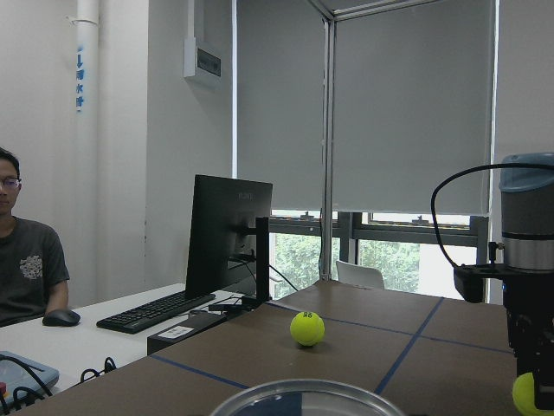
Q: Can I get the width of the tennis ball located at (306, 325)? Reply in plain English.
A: Approximately 6.7 cm.
